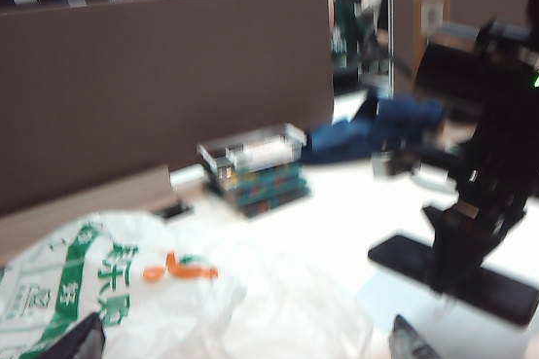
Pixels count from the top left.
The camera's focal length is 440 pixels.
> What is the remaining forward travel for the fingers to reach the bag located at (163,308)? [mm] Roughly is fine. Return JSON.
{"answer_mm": 154}
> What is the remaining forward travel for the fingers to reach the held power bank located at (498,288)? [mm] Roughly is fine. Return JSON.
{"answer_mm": 212}
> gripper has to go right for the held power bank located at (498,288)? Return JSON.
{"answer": true}
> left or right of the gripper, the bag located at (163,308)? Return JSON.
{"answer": "left"}
